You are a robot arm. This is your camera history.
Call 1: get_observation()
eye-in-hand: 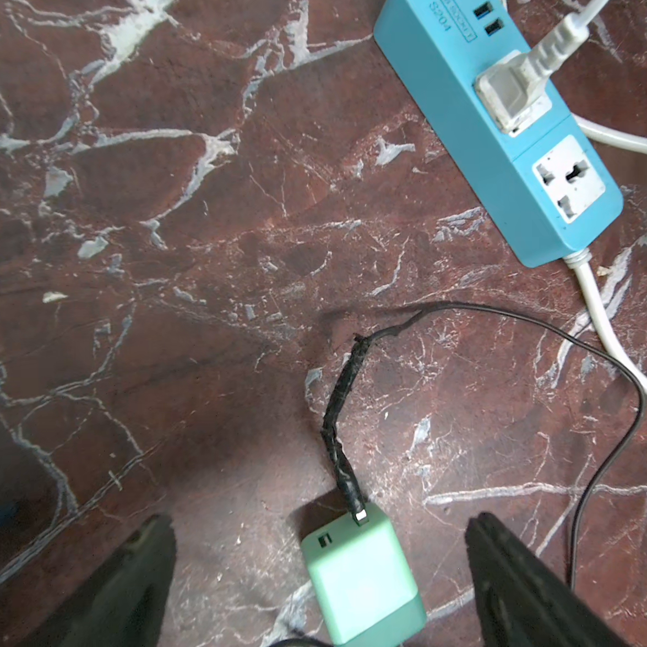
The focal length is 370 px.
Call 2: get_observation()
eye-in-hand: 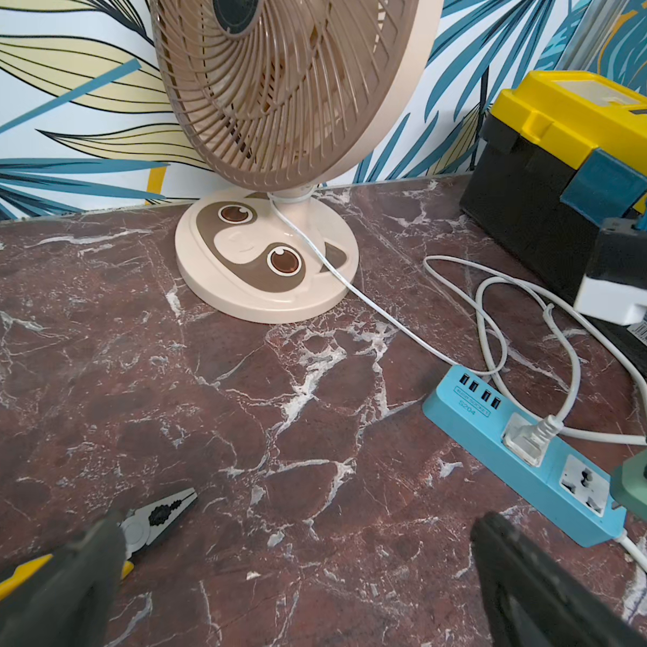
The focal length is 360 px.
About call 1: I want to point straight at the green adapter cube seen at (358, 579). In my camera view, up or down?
Head down to aim at the green adapter cube seen at (358, 579).

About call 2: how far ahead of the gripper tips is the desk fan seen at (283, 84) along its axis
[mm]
That'd be 229 mm.

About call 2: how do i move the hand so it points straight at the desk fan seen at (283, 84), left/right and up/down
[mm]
Go 9 mm left and 112 mm up.

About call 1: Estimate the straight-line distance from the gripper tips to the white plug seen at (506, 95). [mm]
About 195 mm from the white plug seen at (506, 95).

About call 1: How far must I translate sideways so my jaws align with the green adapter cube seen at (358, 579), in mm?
16 mm right.

